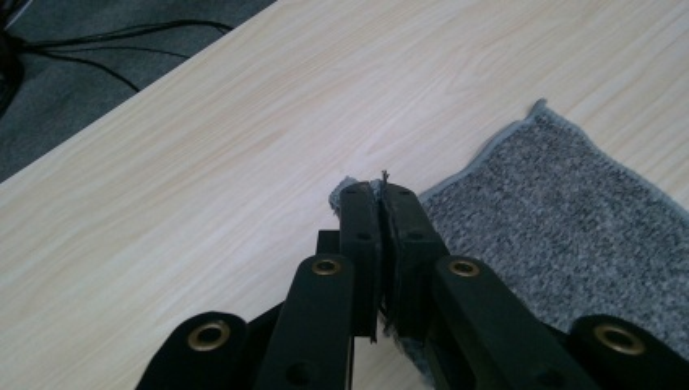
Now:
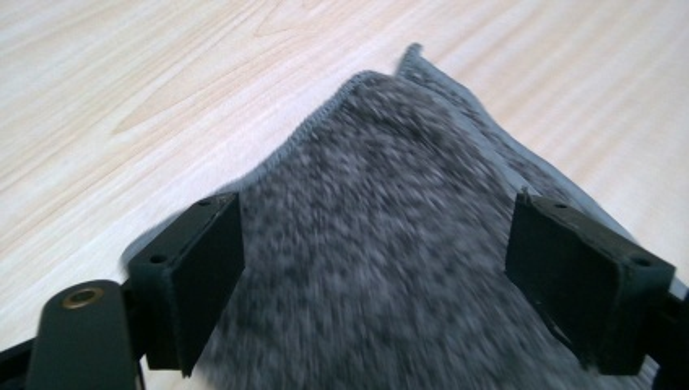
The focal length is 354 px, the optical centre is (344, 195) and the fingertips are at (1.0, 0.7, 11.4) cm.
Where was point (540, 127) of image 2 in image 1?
[645, 153]
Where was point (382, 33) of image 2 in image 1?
[531, 90]
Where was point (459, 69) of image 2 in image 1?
[585, 114]
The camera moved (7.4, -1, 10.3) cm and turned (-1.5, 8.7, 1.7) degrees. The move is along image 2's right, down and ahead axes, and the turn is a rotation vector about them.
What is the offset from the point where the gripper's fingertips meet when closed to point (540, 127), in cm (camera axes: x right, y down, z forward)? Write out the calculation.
Same point in image 1: (645, 153)
Lens distortion: small, but the parallax is too slight for a reliable depth
Depth ≈ 14.5 cm
Right of the camera = (x − centre x) × depth / focal length = (540 − 344) × 14.5 / 354 = 8.0 cm
Down from the camera = (y − centre y) × depth / focal length = (127 − 195) × 14.5 / 354 = -2.8 cm
From the fingertips = (right, down, depth) − fingertips = (8.0, -2.8, 14.5) − (1.0, 0.7, 11.4) = (7.0, -3.5, 3.1) cm
Between the fingers? no
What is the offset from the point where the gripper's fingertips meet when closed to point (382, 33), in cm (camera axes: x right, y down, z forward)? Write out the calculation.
Same point in image 1: (531, 90)
Lens distortion: small
Without the rotation = (531, 90) rotated by (1.5, -8.7, -1.7) degrees = (465, 82)
Disparity in x = 465 − 382 = 83 px
Pixels from centre = 465 − 344 = 121 px
Depth = (focal length × move right − pixels from centre × move ahead) / disparity = (354 × 7.4 − 121 × 10.3) / 83 = (2619.6 − 1246.3) / 83 = 1373.3 / 83 = 16.5 cm
Right of the camera = (x − centre x) × depth / focal length = (382 − 344) × 16.5 / 354 = 1.8 cm
Down from the camera = (y − centre y) × depth / focal length = (33 − 195) × 16.5 / 354 = -7.6 cm
From the fingertips = (right, down, depth) − fingertips = (1.8, -7.6, 16.5) − (1.0, 0.7, 11.4) = (0.8, -8.3, 5.1) cm
Between the fingers? no
